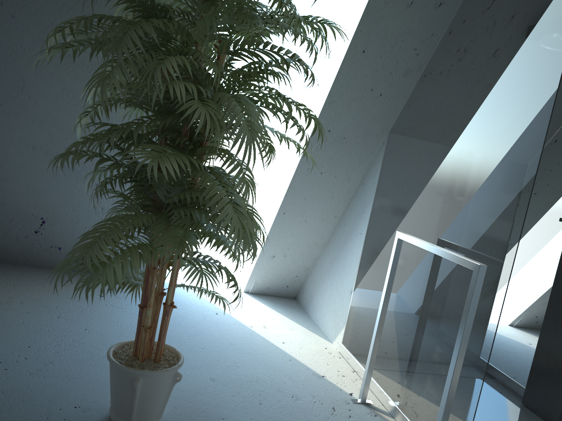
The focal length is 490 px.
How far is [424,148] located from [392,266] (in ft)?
2.04

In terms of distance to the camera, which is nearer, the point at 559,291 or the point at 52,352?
the point at 52,352

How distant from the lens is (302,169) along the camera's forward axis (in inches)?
118

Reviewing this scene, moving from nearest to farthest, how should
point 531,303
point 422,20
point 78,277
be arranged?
point 422,20, point 531,303, point 78,277

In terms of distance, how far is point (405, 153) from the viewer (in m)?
2.62

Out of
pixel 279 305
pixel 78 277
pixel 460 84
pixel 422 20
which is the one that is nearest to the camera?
pixel 460 84

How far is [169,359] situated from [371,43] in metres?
1.77

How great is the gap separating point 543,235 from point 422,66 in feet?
4.18

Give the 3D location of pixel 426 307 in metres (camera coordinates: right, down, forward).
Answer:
(0.66, 0.44, 2.19)

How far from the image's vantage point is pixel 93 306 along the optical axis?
9.60ft

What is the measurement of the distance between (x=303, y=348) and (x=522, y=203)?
1636mm

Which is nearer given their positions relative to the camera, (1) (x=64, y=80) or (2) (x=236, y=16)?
(2) (x=236, y=16)

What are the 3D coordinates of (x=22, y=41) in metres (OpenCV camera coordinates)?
(-1.23, -0.81, 2.32)

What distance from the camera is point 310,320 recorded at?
11.5 ft

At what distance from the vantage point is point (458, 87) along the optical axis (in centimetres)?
224

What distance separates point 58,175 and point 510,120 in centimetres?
244

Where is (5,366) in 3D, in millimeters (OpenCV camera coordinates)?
(-1162, 659, 2055)

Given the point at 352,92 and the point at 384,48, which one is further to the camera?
the point at 352,92

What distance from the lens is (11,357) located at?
2140 millimetres

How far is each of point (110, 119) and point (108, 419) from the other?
155cm

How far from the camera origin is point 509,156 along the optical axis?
184 cm

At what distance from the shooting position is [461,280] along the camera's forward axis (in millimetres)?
1989

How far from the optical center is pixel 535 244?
2951 mm
